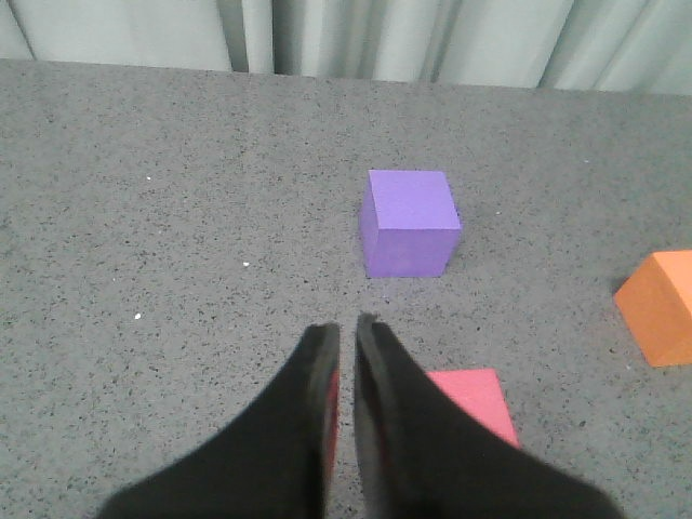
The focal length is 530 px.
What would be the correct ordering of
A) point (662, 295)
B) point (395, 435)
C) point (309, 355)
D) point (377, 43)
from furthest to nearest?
point (377, 43) > point (662, 295) > point (309, 355) > point (395, 435)

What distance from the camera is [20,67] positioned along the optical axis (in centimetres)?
53.3

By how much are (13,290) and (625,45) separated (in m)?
0.64

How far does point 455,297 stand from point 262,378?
16.0cm

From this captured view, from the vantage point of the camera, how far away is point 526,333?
0.40 meters

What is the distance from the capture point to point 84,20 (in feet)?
1.71

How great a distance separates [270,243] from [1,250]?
196mm

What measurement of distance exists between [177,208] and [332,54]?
0.26 metres

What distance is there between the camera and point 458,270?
43.2 centimetres

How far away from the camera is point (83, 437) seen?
1.043 ft

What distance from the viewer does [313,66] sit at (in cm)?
58.8

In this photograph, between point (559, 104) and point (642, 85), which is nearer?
point (559, 104)

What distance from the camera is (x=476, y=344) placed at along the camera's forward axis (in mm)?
389

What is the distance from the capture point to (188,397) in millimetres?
340

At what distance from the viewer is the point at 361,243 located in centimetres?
43.8

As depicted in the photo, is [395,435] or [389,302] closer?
[395,435]

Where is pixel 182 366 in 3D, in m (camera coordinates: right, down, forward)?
(-0.109, 0.087, 0.354)

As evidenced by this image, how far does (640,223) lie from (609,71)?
8.63 inches

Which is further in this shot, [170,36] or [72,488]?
[170,36]

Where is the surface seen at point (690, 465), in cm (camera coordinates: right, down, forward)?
(22.4, 15.0, 34.8)

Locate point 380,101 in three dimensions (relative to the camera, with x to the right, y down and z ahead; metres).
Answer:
(0.036, -0.144, 0.570)

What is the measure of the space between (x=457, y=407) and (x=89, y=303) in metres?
0.36

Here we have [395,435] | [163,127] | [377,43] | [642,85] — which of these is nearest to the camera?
[395,435]
